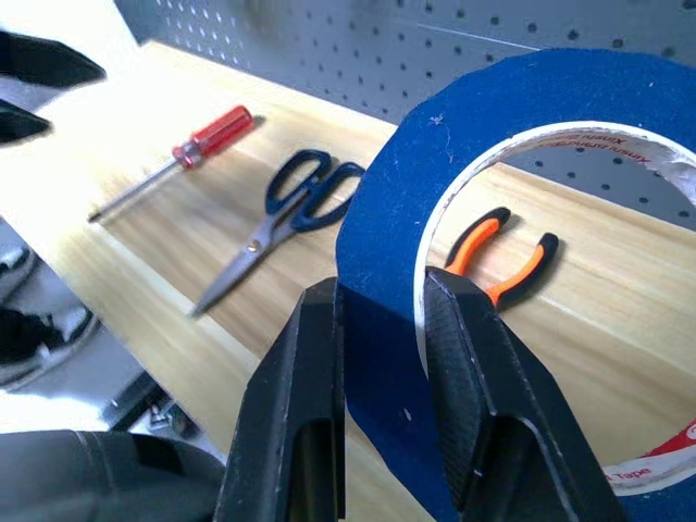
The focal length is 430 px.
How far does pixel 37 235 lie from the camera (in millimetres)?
384

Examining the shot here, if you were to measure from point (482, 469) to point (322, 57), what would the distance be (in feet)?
1.341

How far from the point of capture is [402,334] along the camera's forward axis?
9.3 centimetres

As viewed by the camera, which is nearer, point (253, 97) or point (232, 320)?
point (232, 320)

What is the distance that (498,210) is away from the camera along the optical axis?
0.297 m

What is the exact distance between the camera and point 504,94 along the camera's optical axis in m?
0.102

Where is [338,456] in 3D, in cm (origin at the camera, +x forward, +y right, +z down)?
(6.2, -0.1, 2.8)

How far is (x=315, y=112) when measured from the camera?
0.426 m

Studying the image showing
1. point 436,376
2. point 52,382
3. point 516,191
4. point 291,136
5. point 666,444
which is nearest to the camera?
point 436,376

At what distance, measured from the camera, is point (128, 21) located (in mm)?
644

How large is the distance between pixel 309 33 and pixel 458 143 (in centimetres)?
34.9

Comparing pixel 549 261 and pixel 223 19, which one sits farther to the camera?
pixel 223 19

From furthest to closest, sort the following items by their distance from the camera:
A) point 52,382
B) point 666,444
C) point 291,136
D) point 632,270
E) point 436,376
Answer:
point 52,382
point 291,136
point 632,270
point 666,444
point 436,376

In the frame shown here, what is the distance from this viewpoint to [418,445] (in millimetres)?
89

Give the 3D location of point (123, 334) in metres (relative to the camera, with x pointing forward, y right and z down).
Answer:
(0.297, -0.153, 0.052)

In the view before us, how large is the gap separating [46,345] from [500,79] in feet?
4.203

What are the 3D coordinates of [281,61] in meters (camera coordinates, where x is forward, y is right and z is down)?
(0.449, -0.064, -0.209)

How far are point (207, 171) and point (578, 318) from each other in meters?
0.324

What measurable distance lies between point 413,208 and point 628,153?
0.058 metres

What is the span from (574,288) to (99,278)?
0.343 m

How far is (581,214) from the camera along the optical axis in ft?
0.967

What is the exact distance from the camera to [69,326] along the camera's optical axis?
3.632 ft

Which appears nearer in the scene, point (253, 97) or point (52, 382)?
point (253, 97)
